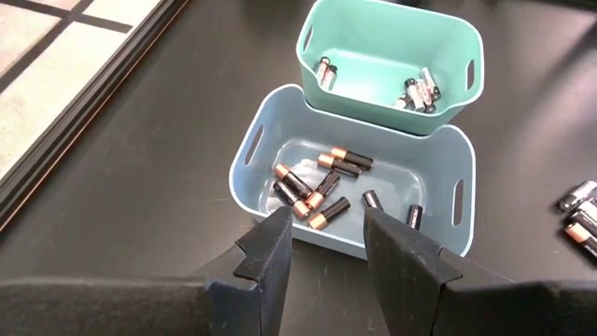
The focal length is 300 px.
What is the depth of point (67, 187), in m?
0.324
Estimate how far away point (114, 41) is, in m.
1.589
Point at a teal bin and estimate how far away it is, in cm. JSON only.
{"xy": [382, 38], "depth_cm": 40.9}
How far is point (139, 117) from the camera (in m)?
0.371
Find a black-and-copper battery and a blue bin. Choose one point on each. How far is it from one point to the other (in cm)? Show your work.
Black-and-copper battery: at (328, 185), depth ~ 32.1 cm
Blue bin: at (423, 164), depth ~ 32.6 cm
Difference in the image plane ~ 10.6 cm
Depth difference = 32.6 - 32.1 = 0.5 cm
Distance = sqrt(difference in the image plane**2 + depth difference**2) = sqrt(10.6**2 + 0.5**2) = 10.6 cm
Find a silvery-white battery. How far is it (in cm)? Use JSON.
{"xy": [581, 192], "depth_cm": 32.9}
